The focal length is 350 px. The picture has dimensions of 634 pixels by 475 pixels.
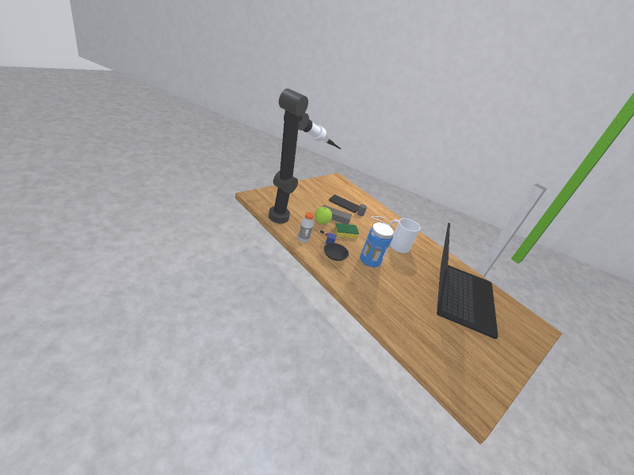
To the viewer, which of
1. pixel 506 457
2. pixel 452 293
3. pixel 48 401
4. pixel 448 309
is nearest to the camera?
pixel 448 309

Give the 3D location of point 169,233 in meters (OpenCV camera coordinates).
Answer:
(-0.967, -0.023, 2.287)

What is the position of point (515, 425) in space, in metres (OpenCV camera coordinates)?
(0.994, 0.942, 1.751)

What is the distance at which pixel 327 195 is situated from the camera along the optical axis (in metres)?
1.653

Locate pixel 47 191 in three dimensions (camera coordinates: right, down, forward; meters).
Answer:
(-1.811, -0.311, 2.347)

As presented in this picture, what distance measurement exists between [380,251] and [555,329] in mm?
689

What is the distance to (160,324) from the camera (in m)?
1.745

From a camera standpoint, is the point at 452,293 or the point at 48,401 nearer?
the point at 452,293

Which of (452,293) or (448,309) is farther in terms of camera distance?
(452,293)

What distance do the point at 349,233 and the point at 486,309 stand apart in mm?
568

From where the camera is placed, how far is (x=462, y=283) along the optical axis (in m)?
1.326

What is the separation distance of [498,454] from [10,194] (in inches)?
123.81

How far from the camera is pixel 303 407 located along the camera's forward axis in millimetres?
1579

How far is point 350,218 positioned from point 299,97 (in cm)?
61.5

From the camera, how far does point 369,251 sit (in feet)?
4.137

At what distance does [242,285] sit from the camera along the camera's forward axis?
6.817ft

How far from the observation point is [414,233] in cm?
136.2

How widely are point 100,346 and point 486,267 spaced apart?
2.345 metres

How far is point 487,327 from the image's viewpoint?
1.169 meters

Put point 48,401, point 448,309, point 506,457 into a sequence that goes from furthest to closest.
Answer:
point 506,457 → point 48,401 → point 448,309

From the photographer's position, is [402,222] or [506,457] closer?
[402,222]

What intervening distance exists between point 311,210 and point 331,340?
790 mm

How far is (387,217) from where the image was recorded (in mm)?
1621
